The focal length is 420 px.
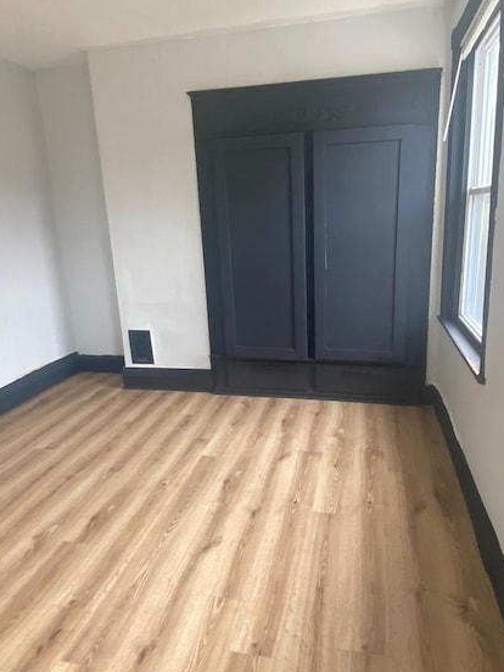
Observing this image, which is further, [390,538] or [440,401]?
[440,401]

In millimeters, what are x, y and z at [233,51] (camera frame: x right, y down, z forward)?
(-117, -1902, 2674)

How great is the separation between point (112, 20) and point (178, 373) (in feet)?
7.92

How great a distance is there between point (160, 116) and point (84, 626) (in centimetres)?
289

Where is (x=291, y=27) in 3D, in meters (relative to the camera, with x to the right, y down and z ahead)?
(0.26, -1.99, 2.53)

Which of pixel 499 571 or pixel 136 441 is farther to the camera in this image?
pixel 136 441

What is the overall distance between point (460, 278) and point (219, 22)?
86.2 inches

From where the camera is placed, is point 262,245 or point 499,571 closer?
point 499,571

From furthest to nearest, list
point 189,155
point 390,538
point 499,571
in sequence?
point 189,155 > point 390,538 > point 499,571

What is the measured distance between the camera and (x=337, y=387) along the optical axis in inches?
119

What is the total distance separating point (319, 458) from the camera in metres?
2.36

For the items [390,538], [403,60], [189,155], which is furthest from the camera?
[189,155]

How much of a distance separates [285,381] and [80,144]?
253cm

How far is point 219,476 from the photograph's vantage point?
2294mm

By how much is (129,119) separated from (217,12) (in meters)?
0.96

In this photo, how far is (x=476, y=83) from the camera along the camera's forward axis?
2015mm

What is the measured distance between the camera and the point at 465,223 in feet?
7.47

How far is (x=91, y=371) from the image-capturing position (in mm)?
3966

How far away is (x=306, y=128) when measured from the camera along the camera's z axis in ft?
8.52

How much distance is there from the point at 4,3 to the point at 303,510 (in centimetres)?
309

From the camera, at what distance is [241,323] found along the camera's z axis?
10.1ft

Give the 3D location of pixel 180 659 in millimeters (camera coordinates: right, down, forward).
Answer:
(-213, 1004, 1396)

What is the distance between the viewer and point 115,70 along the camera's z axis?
2.92 m
